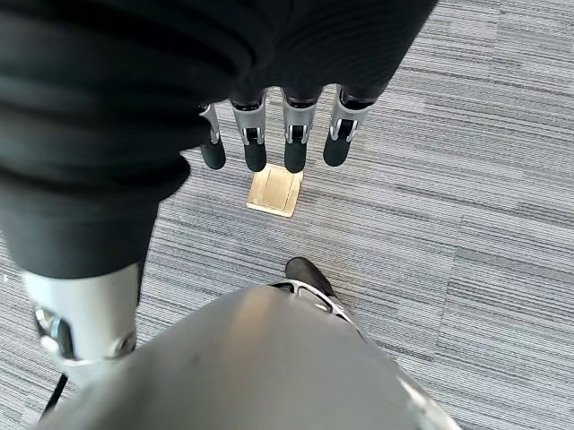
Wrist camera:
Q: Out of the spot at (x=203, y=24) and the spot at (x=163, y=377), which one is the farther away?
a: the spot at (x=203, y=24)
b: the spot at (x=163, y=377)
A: b
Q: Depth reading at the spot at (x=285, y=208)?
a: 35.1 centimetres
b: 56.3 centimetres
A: b
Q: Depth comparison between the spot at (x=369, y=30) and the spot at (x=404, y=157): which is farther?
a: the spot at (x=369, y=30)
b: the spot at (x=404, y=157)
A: b
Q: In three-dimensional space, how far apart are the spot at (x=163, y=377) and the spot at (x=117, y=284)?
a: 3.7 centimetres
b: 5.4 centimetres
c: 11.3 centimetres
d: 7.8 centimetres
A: b
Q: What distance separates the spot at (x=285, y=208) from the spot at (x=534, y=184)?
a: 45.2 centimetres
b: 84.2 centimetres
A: a
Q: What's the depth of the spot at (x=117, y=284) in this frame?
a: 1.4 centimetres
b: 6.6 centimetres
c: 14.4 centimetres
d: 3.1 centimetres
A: b
